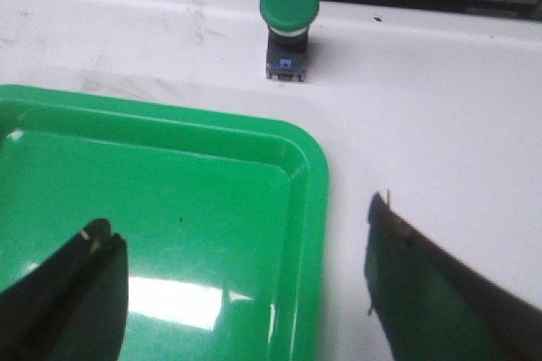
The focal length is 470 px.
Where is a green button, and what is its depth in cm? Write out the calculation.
Pixel: (289, 1)
Edges: (260, 5), (318, 5)
Apparent size = 318 − 260 = 58 px
True size ≈ 3.7 cm
Distance from the camera = focal length × true size ÷ apparent size = 470 × 3.7 ÷ 58 = 30.0 cm
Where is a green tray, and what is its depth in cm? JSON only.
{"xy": [212, 196], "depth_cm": 32.7}
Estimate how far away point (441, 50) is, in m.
0.365
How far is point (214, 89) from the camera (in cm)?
36.0
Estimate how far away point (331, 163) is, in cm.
33.3
